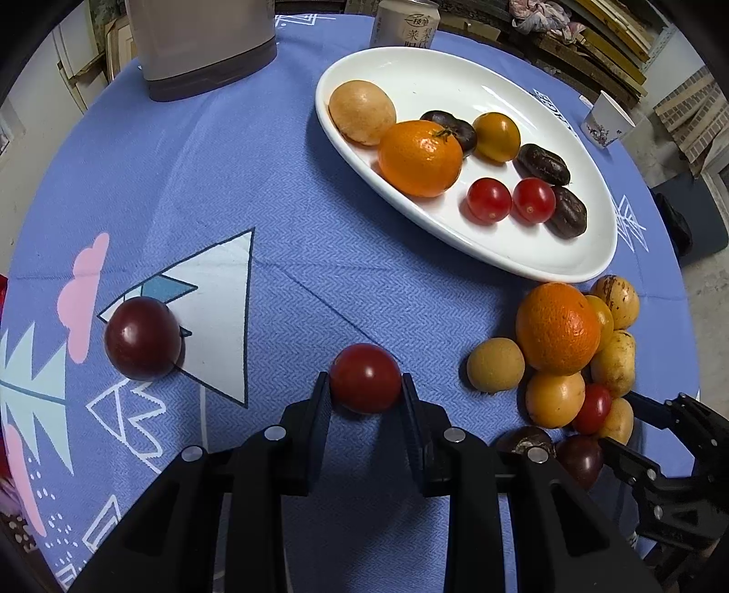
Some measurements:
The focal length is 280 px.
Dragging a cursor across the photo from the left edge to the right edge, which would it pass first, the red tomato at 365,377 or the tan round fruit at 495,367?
The red tomato.
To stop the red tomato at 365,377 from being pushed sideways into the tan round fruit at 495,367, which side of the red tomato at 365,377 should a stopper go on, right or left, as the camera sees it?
Right.
